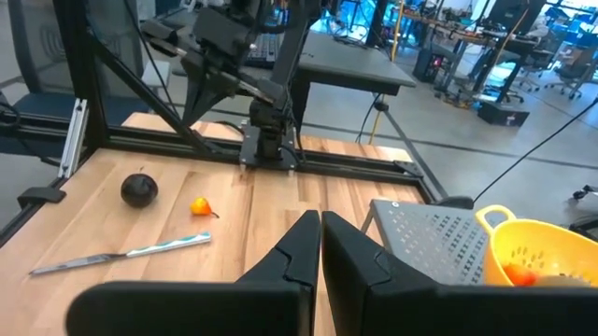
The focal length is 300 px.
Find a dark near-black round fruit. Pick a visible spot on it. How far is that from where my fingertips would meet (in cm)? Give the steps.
Where the fingertips would meet: at (325, 221), depth: about 10.9 cm
Dark near-black round fruit: at (140, 187), depth: about 50.8 cm
Forward = object depth - fingertip depth = 50.8 - 10.9 = 39.9 cm
Right of the fingertips: about -27.2 cm
Down from the fingertips: about 1.1 cm
Distance = sqrt(forward^2 + right^2 + down^2) = sqrt(39.9^2 + (-27.2)^2 + 1.1^2) = 48.3 cm
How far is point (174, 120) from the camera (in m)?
0.62
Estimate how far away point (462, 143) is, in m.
3.23
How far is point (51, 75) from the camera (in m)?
1.37
